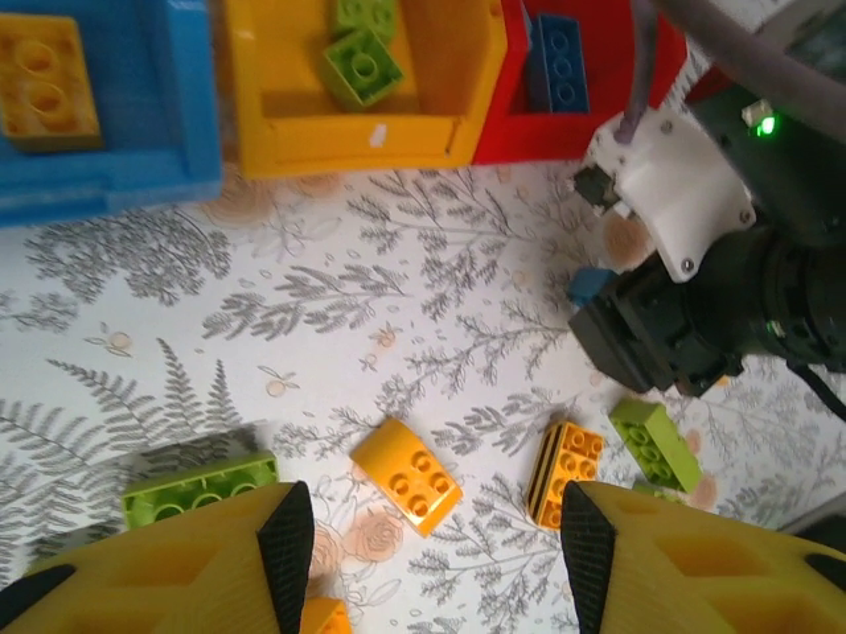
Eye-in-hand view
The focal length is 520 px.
How wide must the gripper open to fit around the orange-yellow studded brick seen at (407,476) (m)? Round it.
=> Somewhere near 0.03 m.
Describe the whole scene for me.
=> Toy building bricks in green, orange and blue are scattered over a white surface printed with plants, and blue, yellow and red bins along the top hold more bricks. Two yellow and black gripper fingers reach in from the bottom. A dark mechanical device with a white bracket and a small green light sits at the upper right.
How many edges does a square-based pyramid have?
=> A square-based pyramid has eight edges.
Any idea how far the blue plastic bin seen at (106,172) is from the yellow plastic bin seen at (304,143) (m)? Round it.
=> ~0.08 m
Please give distance of the red plastic bin seen at (542,136) from the floral worktop seen at (397,304). Give it in m. Round it.
=> approx 0.13 m
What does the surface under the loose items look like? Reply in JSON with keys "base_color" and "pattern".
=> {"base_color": "white", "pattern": "botanical print with leaves, branches and flowers"}
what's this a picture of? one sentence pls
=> It's a gripper's view of a brick-sorting setup, with studded toy bricks lying on a patterned surface and in colored bins.
